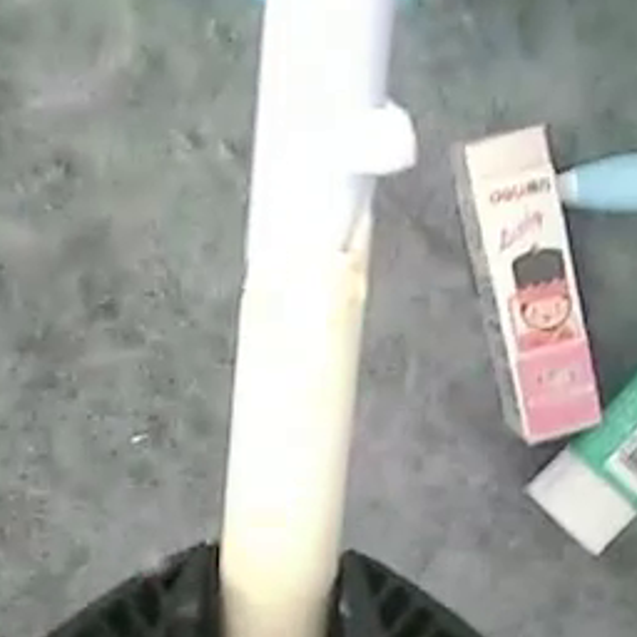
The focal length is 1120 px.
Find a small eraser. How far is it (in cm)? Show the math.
Pixel: (511, 207)
Opposite edges: (496, 137), (559, 437)
Apparent size = sqrt((559 - 496)**2 + (437 - 137)**2) = 307 px
Real size ~ 5.9 cm
Distance = focal length * real size / apparent size = 1120 * 5.9 / 307 = 21.5 cm
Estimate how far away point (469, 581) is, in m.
0.24
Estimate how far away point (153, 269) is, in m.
0.22
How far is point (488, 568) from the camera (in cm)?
23.7
